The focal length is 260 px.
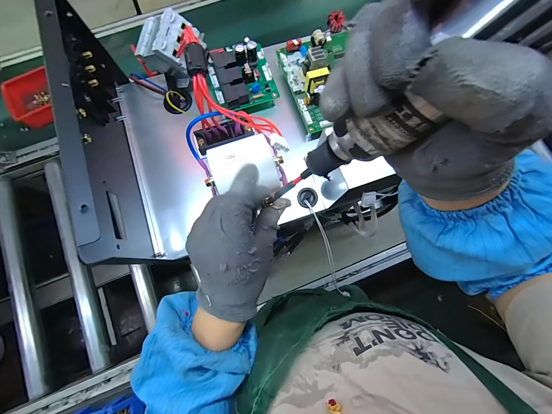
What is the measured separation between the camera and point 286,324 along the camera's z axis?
28.6 cm

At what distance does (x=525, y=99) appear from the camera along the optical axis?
8.4cm

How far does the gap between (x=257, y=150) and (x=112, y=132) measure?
201 millimetres

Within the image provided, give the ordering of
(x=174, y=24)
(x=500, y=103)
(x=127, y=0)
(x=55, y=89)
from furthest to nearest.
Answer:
1. (x=127, y=0)
2. (x=174, y=24)
3. (x=55, y=89)
4. (x=500, y=103)

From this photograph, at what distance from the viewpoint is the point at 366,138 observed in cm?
13.5

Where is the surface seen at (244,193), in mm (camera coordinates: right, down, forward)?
(-27, -12, 214)

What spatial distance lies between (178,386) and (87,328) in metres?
0.57

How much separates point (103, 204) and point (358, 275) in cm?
58.5

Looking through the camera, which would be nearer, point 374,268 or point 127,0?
point 374,268

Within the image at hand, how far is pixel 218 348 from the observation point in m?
0.24

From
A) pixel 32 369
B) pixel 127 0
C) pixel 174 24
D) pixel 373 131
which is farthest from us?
pixel 127 0

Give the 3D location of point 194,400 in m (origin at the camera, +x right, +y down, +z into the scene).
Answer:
(-0.072, 0.171, 0.226)

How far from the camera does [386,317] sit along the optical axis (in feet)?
0.83

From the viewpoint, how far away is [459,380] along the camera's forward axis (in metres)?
0.18

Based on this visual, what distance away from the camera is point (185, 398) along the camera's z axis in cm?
22.8

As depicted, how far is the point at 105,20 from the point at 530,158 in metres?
1.10

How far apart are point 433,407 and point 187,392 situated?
198 mm

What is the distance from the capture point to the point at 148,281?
67.8 cm

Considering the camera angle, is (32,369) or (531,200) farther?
(32,369)

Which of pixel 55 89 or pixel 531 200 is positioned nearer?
pixel 531 200

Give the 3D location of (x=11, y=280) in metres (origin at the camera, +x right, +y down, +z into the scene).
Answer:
(-0.697, 0.195, 0.674)

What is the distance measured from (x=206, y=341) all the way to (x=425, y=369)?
18.5 centimetres

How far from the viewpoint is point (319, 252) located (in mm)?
672
